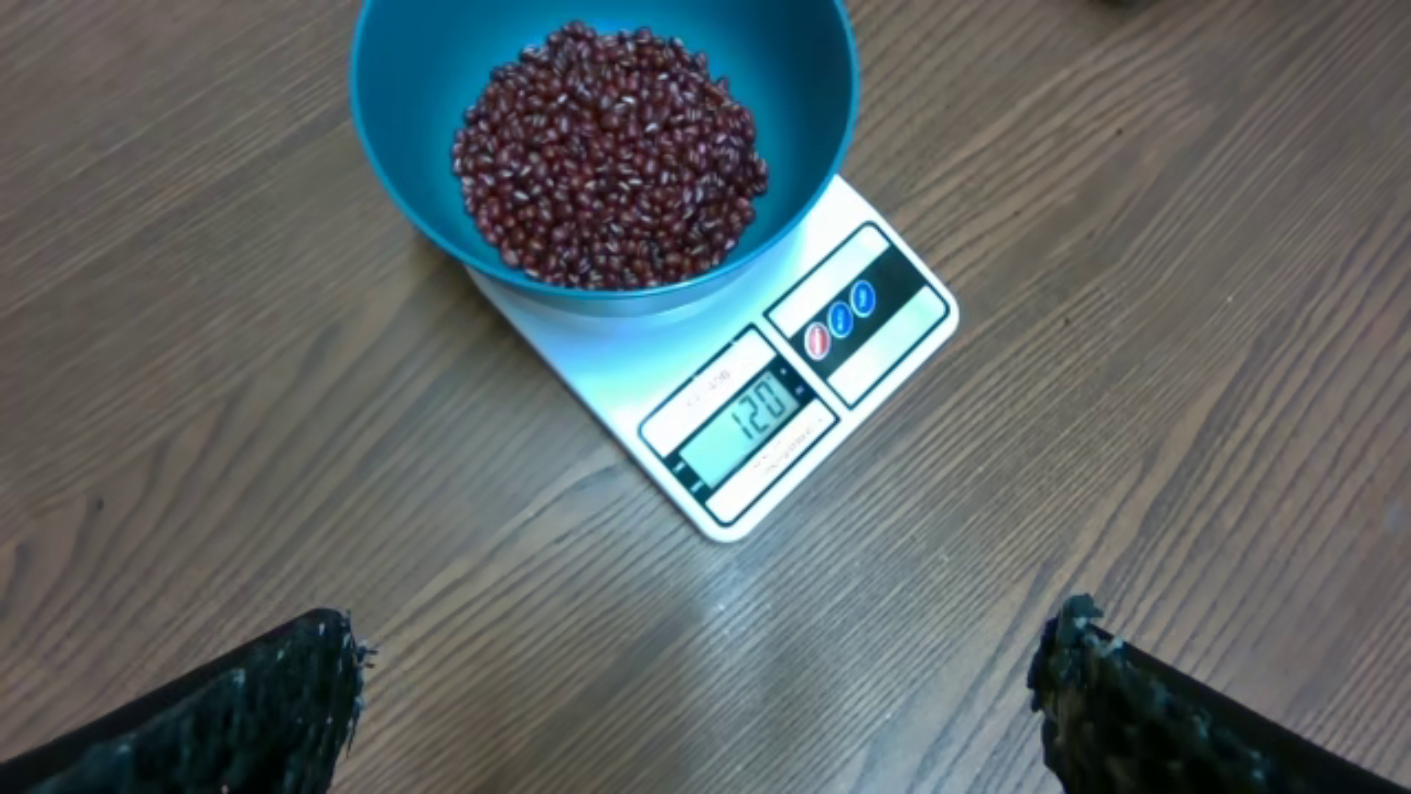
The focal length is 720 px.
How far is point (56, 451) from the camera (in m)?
0.290
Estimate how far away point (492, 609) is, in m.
0.287
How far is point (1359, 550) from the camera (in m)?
0.319
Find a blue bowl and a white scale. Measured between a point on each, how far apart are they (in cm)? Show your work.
Blue bowl: at (600, 137), depth ≈ 27.9 cm
White scale: at (777, 391), depth ≈ 29.9 cm
Gap across the image ≈ 12.1 cm
Depth gap = 29.9 - 27.9 = 2.0 cm
Straight-line distance = √(gap across the image² + depth gap²) = √(12.1² + 2.0²) = 12.3 cm
